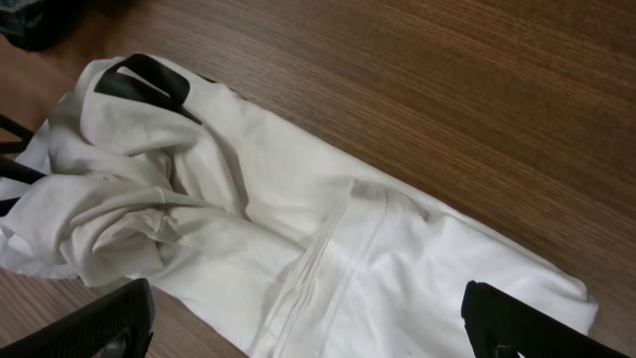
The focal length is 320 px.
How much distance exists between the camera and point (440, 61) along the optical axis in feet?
0.781

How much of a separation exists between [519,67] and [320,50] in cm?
14.6

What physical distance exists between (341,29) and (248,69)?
0.083 metres

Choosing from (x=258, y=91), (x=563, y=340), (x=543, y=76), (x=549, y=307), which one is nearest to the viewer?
(x=563, y=340)

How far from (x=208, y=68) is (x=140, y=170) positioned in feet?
0.346

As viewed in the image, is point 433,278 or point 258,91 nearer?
point 433,278

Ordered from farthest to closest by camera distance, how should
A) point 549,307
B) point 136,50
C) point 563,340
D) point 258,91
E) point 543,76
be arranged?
point 136,50 → point 258,91 → point 543,76 → point 549,307 → point 563,340

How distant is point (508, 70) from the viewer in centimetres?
22.7

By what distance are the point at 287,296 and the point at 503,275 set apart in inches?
5.72

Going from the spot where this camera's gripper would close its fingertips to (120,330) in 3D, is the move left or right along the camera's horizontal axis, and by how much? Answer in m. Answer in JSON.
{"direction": "left", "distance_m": 0.047}

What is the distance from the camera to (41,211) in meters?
0.213

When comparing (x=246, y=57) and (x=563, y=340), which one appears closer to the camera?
(x=563, y=340)

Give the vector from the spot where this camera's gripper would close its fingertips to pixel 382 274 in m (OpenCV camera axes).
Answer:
(0.047, 0.033, 0.132)

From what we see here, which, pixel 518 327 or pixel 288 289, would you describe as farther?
pixel 288 289

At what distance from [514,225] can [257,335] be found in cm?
19.9

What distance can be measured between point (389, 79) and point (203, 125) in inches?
6.17

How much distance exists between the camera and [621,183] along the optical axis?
207mm

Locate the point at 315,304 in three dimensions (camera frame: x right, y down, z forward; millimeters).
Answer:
(0, 91, 230)

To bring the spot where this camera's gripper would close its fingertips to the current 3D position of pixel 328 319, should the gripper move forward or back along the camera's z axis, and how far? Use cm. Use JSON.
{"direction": "forward", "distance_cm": 13.3}

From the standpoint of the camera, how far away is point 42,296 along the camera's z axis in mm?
302

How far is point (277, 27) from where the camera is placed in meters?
0.270

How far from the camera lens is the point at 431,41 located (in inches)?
9.48

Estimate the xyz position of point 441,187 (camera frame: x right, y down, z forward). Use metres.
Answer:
(0.091, 0.007, 0.231)

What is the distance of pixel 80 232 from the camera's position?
20.9cm

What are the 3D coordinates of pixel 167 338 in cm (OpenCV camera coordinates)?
(-12.4, 13.5, 26.9)

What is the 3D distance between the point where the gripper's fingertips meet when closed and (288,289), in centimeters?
14.9

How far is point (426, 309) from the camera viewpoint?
0.713ft
